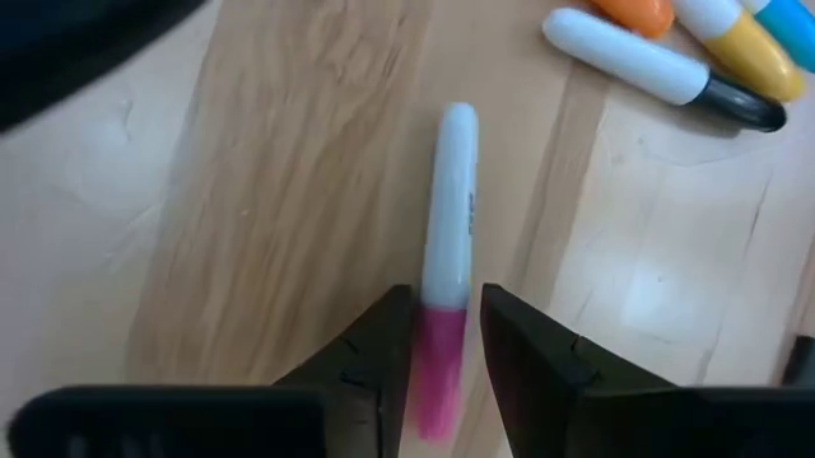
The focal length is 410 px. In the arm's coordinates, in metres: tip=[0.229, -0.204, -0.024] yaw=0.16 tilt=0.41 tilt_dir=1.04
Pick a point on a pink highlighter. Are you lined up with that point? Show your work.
Pink highlighter: at (448, 246)
Where the gripper would land: (448, 305)
Error right in the picture ~ -0.006 m
Error up in the picture ~ 0.017 m
Picture right, in the arm's axes = (cos(yaw), sin(yaw)) = (cos(0.16), sin(0.16)) = (0.987, 0.159)
Picture up, in the arm's axes = (-sin(yaw), cos(yaw)) = (-0.159, 0.987)
Move = error right * picture right + error up * picture up = -0.006 * (0.987, 0.159) + 0.017 * (-0.159, 0.987) = (-0.009, 0.016) m
New position = tip + move = (0.229, -0.204) + (-0.009, 0.016) = (0.220, -0.188) m
Distance to move = sqrt((-0.009)**2 + 0.016**2) = 0.018 m
Lined up (within 0.02 m)? 0.018 < 0.02, so yes
